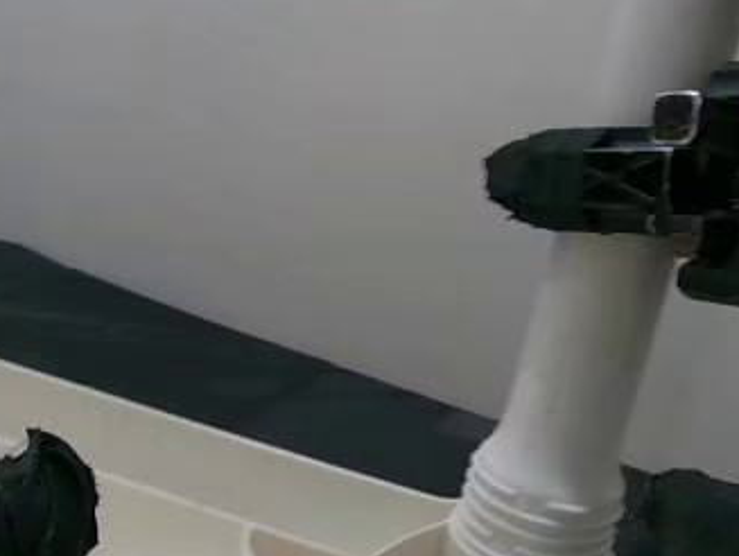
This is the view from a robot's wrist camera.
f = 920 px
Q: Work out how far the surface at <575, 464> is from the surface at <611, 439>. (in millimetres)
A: 14 millimetres.
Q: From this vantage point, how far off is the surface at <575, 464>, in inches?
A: 11.5 inches.
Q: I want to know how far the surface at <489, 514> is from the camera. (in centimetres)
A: 30.0 centimetres.
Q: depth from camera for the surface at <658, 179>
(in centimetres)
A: 24.0 centimetres.
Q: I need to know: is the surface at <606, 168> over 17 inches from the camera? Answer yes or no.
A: No.
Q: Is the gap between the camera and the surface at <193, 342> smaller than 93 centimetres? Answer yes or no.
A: Yes.
